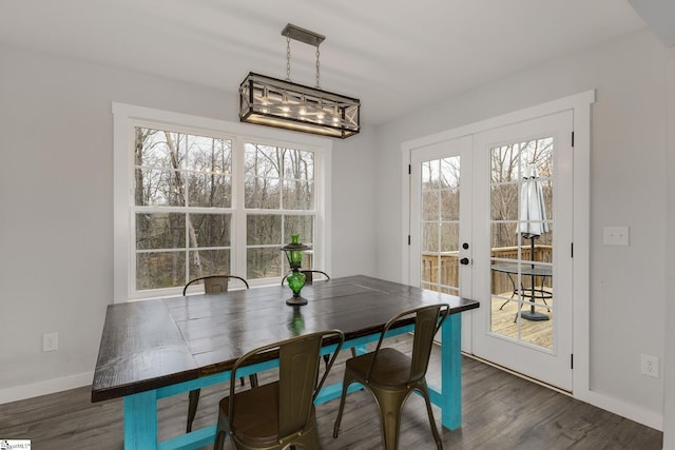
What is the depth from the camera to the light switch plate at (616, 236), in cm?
229.9
